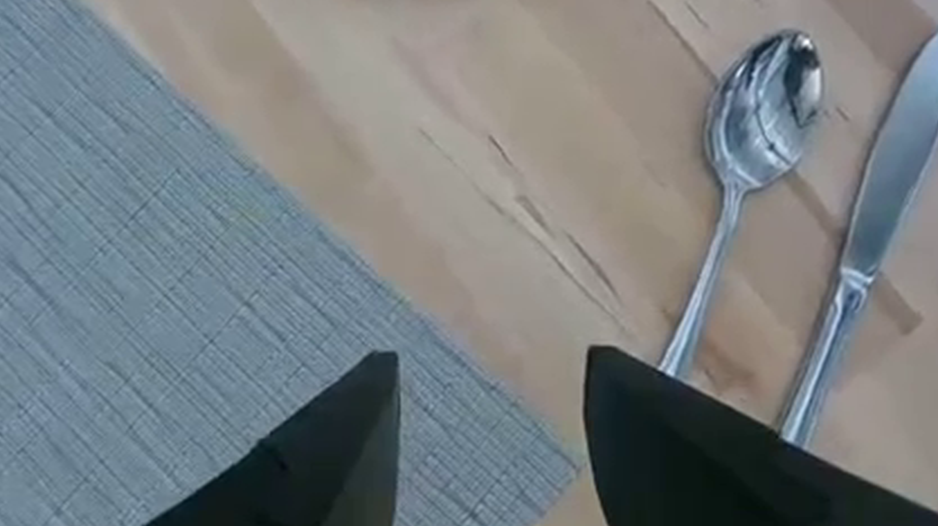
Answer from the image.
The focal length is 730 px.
Nudging the knife located at <916, 118> sideways with fingers on its left side in the camera's view: toward the gripper or away from the gripper?
=> away from the gripper
To crop this photo so the spoon located at <770, 84> stays in but the knife located at <916, 118> is cut off, which side should I trim from, left or right?
=> right
